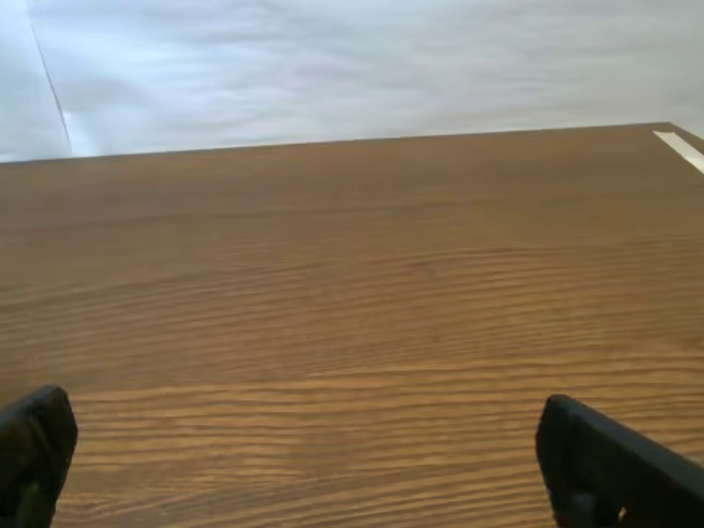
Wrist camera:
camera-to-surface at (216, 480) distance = 25 cm
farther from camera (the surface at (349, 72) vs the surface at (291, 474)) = the surface at (349, 72)
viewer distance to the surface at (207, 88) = 56 cm
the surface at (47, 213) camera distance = 47 cm
